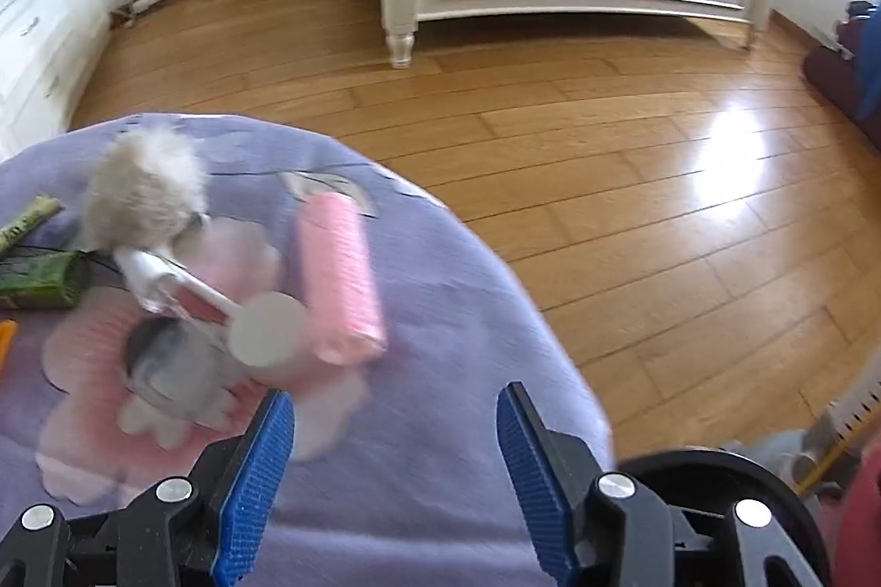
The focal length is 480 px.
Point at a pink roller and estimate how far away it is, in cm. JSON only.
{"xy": [347, 319], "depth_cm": 17.7}
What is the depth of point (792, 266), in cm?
89.4
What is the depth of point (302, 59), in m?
1.46
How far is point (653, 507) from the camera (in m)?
0.07
